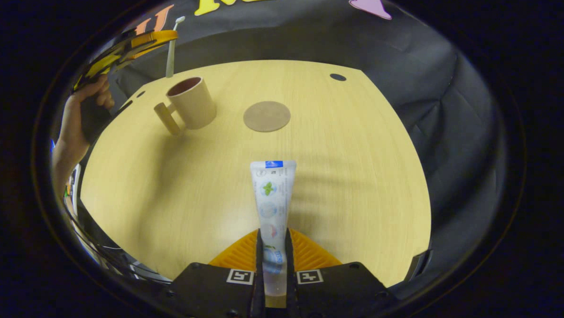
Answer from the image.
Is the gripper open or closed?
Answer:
Closed around a tube
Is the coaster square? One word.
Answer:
Round
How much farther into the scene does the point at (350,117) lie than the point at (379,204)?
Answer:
10.0 cm
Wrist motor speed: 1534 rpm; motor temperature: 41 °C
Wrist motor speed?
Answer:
The wrist motor speed is 1534 rpm.
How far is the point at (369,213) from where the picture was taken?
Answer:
19.3 cm
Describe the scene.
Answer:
A gripper holds a white tube with a blue mark over a light wooden table. A mug with a handle and a flat disc sit on the table, and a hand is visible at the left near another gripper-like device. Dark fabric hangs behind, with colourful shapes along the top.
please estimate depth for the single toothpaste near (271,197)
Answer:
11.8 cm
